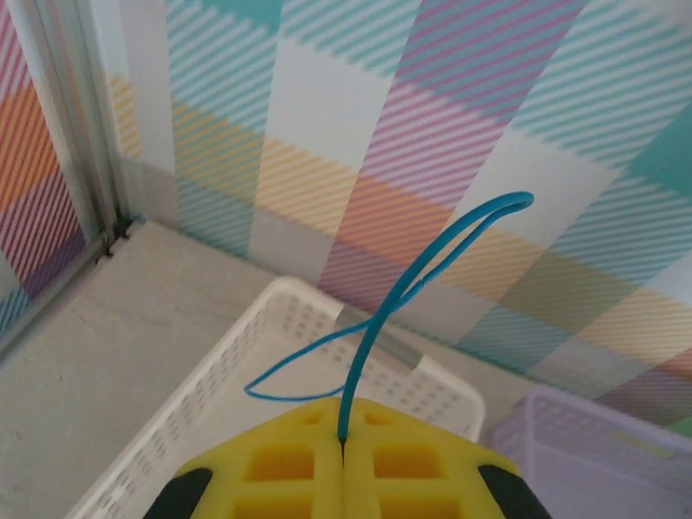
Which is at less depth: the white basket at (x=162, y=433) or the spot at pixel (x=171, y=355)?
white basket at (x=162, y=433)
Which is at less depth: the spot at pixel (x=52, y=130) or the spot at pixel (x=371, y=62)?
spot at pixel (x=371, y=62)
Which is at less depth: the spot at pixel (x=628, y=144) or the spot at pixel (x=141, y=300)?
spot at pixel (x=628, y=144)
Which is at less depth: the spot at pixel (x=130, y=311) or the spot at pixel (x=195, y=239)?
spot at pixel (x=130, y=311)
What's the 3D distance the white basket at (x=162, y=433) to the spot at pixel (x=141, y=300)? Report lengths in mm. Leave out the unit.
166
